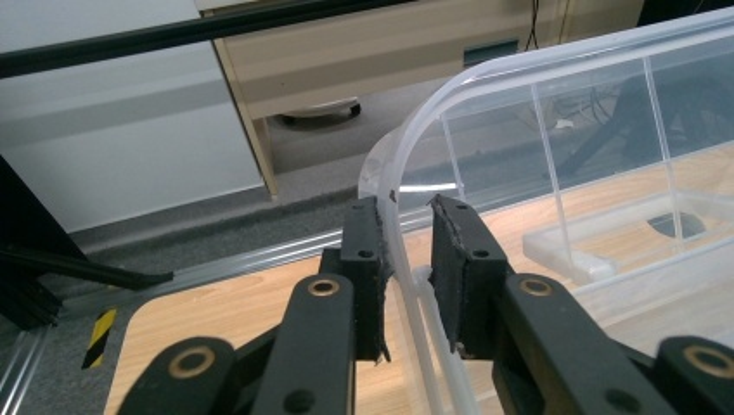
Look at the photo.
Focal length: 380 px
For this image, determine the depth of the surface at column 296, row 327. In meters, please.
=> roughly 0.061 meters
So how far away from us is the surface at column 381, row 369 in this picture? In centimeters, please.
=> roughly 29.8 centimeters
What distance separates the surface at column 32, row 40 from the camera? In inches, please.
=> roughly 38.5 inches
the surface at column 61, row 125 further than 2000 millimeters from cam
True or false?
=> false
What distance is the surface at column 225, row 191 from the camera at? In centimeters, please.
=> roughly 137.2 centimeters
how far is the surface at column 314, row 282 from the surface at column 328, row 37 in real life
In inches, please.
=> roughly 49.4 inches
